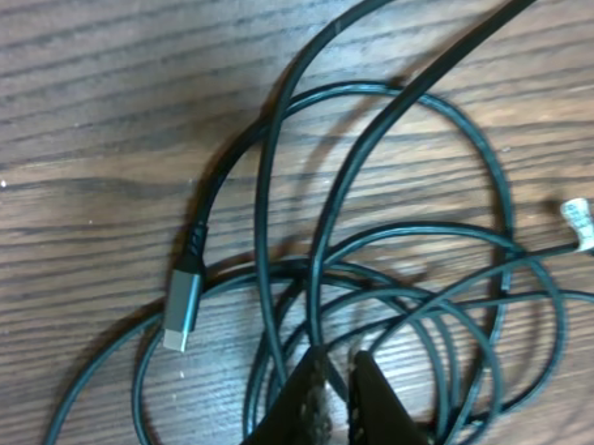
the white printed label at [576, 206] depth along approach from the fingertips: 73 mm
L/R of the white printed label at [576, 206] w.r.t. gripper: right
